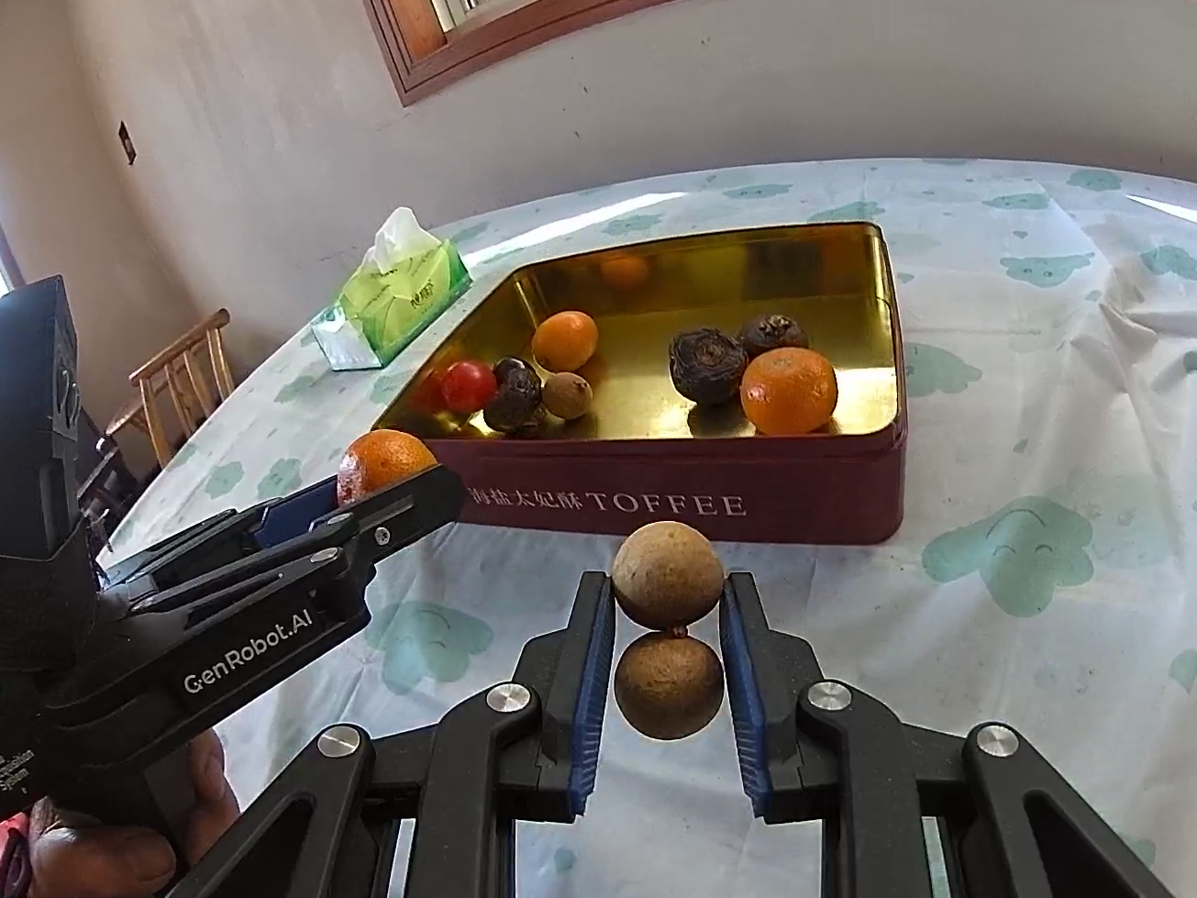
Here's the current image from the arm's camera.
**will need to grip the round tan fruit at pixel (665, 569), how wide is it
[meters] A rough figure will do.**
0.02 m

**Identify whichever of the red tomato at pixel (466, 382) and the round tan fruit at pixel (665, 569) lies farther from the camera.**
the red tomato

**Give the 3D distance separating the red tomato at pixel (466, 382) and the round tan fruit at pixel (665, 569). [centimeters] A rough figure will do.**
22 cm

